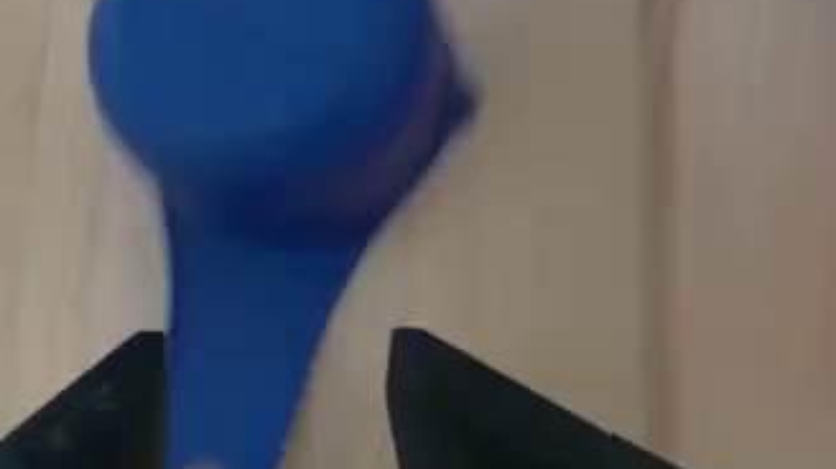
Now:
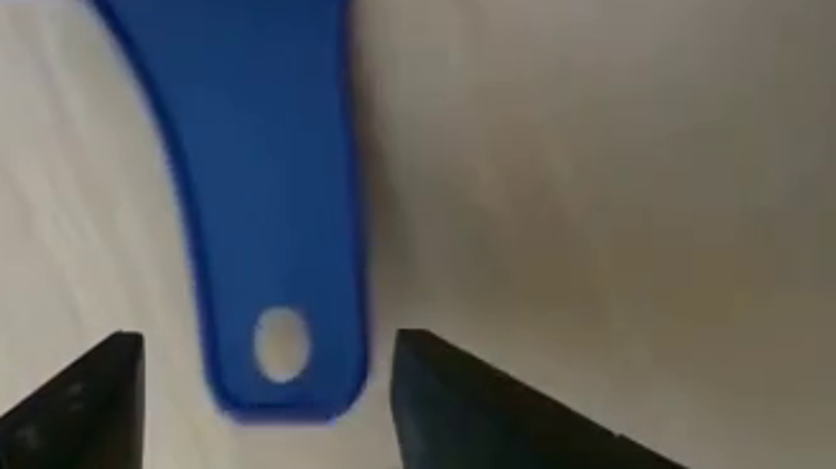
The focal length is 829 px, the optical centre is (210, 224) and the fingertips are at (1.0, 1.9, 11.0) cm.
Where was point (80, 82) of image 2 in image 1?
[120, 250]
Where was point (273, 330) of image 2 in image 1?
out of view
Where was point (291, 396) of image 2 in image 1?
out of view
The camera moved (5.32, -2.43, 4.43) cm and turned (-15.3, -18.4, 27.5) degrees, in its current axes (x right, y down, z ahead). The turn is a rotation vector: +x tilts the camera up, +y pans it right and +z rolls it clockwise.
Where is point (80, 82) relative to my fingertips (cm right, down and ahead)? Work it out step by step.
Match in image 1: (120, 250)
Lens distortion: small
Without the rotation = (120, 250) rotated by (15.3, 18.4, -27.5) degrees = (350, 6)
Parallax in x = 350 − 80 = 270 px
Pixels from centre = 350 − 210 = 140 px
Depth = (focal length × move right − pixels from centre × move ahead) / parallax = (829 × 5.32 − 140 × 4.43) / 270 = (4410.28 − 620.2) / 270 = 3790.08 / 270 = 14.0 cm
Right of the camera = (x − centre x) × depth / focal length = (80 − 210) × 14.0 / 829 = -2.2 cm
Down from the camera = (y − centre y) × depth / focal length = (82 − 224) × 14.0 / 829 = -2.4 cm
Offset = (right, down, depth) − fingertips = (-2.2, -2.4, 14.0) − (1.0, 1.9, 11.0) = (-3.2, -4.3, 3.0) cm
Would the fingertips close on that exact spot? no
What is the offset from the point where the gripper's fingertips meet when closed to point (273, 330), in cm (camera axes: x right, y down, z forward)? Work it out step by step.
Match in image 1: out of view, so can't triangulate
Depth ≈ 12.5 cm
Right of the camera = (x − centre x) × depth / focal length = (273 − 210) × 12.5 / 829 = 0.9 cm
Down from the camera = (y − centre y) × depth / focal length = (330 − 224) × 12.5 / 829 = 1.6 cm
Offset = (right, down, depth) − fingertips = (0.9, 1.6, 12.5) − (1.0, 1.9, 11.0) = (-0.1, -0.3, 1.5) cm
Would the fingertips close on that exact spot? no
